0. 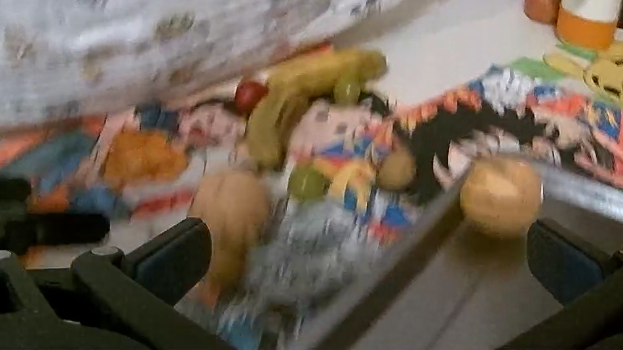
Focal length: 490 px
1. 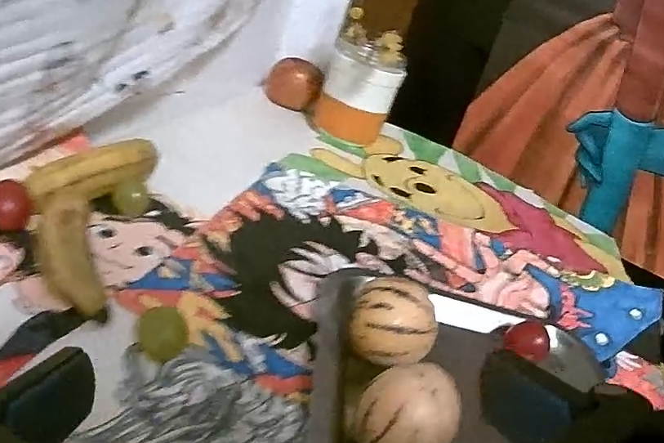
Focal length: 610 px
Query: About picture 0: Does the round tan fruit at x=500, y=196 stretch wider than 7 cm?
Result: No.
